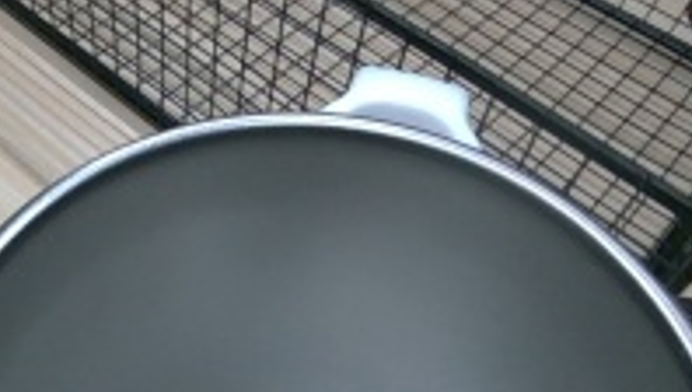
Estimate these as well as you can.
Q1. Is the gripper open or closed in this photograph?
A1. No gripper fingers are visible, so its state cannot be determined.

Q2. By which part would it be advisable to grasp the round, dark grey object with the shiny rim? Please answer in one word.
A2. Handle

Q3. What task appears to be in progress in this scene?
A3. The task is not certain from this image, but it may involve handling the round, dark grey pan beside the black wire mesh.

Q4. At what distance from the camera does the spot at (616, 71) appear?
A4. Roughly 0.365 m.

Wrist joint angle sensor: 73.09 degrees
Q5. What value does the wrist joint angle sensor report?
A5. 73.09 degrees

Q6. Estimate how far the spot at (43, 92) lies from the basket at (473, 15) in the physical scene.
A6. Roughly 0.199 m.

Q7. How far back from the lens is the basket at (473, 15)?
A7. Roughly 0.375 m.

